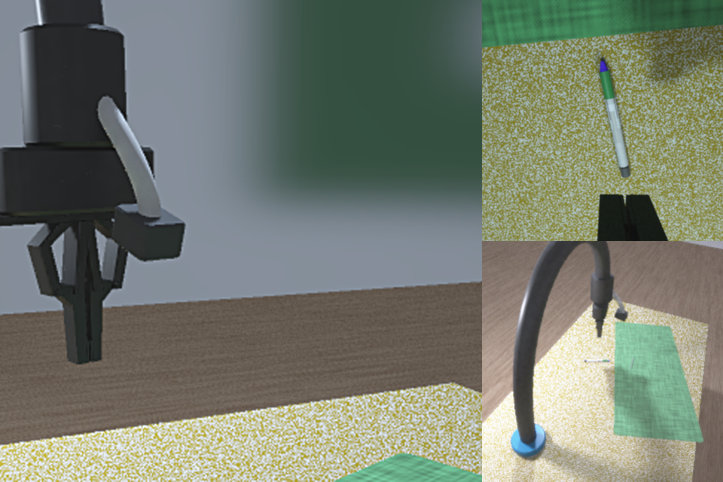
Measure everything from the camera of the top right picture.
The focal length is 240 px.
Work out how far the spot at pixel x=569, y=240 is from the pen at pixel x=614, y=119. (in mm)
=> It comes to 134 millimetres.
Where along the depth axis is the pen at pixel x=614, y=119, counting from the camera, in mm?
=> Looks like 195 millimetres.
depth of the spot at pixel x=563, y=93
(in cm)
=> I'd say 19.7 centimetres.
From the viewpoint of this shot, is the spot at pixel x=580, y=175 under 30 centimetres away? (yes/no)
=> yes
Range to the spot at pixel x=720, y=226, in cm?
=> Depth: 23.6 centimetres.
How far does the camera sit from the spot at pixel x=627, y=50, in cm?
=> I'd say 18.8 centimetres.
